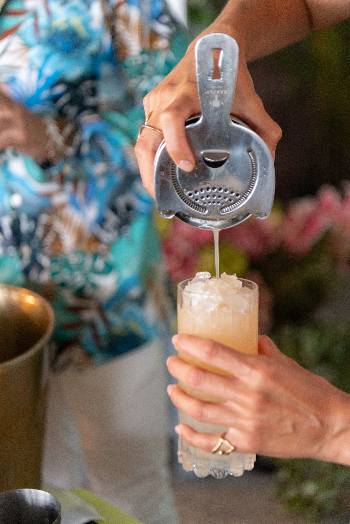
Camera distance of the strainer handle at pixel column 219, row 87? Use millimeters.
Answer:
516 millimeters.
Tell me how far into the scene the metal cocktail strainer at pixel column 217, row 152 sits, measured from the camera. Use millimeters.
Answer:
Close to 538 millimeters.
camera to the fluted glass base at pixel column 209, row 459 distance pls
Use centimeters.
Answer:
I'd estimate 59.5 centimeters.
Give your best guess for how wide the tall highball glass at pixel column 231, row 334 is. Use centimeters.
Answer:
Looks like 5.8 centimeters.
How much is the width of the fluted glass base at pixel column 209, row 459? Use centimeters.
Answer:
The fluted glass base at pixel column 209, row 459: about 5.9 centimeters.
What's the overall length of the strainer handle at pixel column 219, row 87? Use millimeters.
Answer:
68 millimeters end to end.
